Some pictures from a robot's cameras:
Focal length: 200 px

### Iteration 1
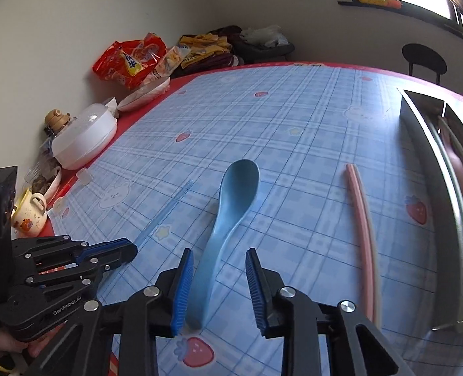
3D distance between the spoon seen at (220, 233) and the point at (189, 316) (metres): 0.070

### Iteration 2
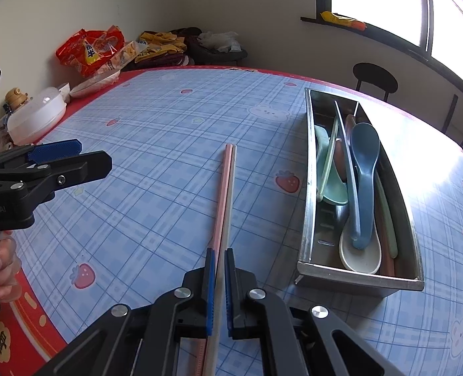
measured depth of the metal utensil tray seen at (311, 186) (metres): 0.134
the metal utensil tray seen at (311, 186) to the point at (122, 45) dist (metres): 0.895
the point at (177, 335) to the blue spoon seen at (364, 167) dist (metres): 0.202
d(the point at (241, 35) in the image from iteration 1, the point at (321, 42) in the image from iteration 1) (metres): 0.447
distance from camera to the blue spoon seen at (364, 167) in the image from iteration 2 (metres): 0.170

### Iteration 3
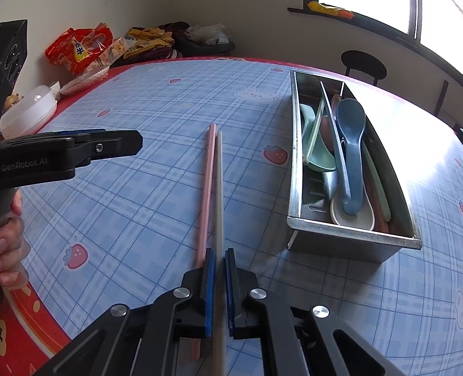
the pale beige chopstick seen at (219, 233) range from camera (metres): 0.141
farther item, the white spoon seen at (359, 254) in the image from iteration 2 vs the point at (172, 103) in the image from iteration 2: point at (172, 103) in the image from iteration 2

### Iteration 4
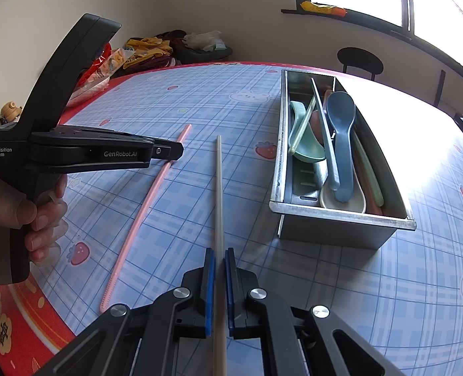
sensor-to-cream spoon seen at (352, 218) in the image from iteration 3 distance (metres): 0.138

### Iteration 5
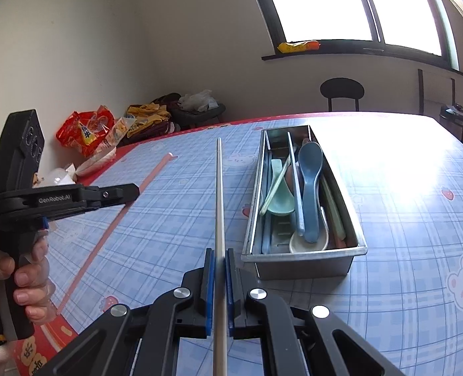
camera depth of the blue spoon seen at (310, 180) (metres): 0.227
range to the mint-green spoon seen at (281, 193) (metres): 0.241

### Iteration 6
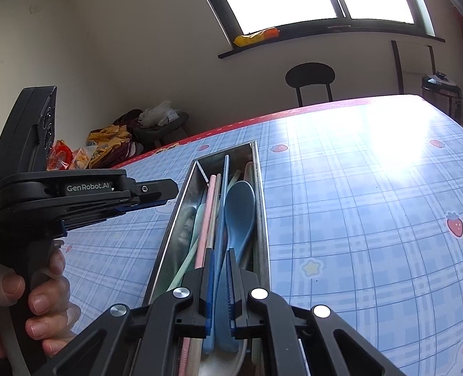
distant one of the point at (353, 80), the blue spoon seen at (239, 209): point at (353, 80)
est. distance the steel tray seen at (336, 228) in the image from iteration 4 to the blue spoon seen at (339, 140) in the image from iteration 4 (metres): 0.092
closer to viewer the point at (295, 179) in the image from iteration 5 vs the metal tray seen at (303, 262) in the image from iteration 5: metal tray seen at (303, 262) in the image from iteration 5
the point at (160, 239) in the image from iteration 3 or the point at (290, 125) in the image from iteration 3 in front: point at (160, 239) in the image from iteration 3
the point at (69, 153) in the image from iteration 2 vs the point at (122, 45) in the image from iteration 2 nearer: point at (69, 153) in the image from iteration 2
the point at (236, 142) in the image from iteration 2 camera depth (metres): 0.244
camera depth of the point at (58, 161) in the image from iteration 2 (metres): 0.086
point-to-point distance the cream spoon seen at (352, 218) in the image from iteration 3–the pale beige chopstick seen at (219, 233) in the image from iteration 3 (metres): 0.104
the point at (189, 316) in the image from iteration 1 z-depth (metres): 0.122
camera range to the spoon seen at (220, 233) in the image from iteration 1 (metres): 0.160
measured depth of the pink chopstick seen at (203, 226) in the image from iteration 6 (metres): 0.191
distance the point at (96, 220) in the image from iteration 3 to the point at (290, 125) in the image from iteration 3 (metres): 0.238
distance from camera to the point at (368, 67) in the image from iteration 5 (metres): 0.848
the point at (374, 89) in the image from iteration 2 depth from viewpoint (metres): 0.834
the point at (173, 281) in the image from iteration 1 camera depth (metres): 0.083
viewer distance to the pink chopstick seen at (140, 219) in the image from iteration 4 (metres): 0.160
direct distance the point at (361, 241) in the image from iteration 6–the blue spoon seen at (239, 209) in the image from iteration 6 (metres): 0.115
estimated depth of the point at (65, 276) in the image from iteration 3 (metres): 0.116
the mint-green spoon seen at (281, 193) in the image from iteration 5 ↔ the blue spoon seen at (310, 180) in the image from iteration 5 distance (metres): 0.039
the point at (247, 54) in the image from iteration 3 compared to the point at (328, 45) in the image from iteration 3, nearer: point at (328, 45) in the image from iteration 3
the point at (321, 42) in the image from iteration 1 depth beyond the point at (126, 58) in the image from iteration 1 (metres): 0.287
